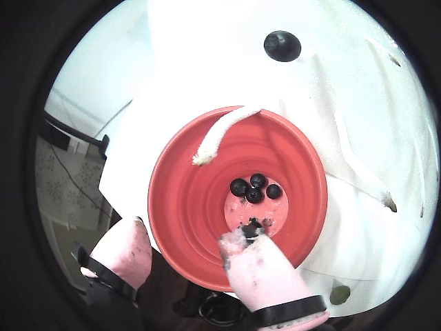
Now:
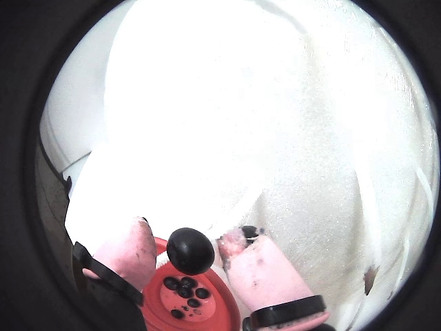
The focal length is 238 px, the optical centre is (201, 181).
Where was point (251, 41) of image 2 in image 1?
out of view
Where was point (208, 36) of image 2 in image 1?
out of view
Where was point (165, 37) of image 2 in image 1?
out of view
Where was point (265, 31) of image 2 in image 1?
out of view
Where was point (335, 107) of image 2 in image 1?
out of view
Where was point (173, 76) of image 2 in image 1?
out of view
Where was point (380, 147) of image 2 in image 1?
out of view
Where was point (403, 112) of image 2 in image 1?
out of view
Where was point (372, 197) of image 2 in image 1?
out of view
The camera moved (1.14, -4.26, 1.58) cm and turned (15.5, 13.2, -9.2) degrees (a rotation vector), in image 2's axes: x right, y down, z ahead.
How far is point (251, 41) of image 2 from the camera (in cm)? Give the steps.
In image 1: out of view, so can't triangulate
Estimated depth ≈ 14.7 cm
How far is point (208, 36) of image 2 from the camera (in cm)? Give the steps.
In image 1: out of view, so can't triangulate
Estimated depth ≈ 14.6 cm
